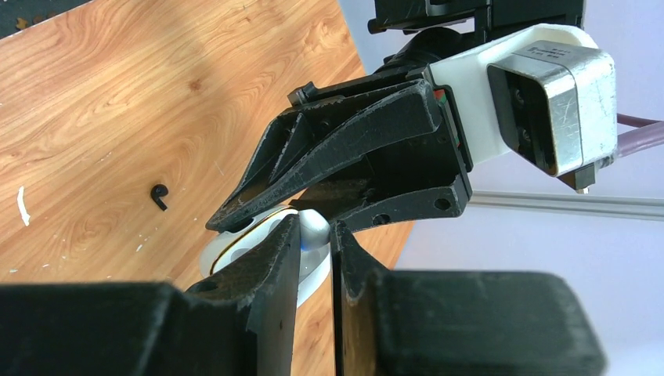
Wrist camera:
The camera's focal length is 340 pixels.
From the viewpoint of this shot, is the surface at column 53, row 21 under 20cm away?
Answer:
No
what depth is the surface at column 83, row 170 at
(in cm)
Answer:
32.0cm
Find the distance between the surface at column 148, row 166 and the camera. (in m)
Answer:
0.367m
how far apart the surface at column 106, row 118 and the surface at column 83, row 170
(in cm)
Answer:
5.6cm
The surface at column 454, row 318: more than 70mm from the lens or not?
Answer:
No
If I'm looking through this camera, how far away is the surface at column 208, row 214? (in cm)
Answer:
42.7cm
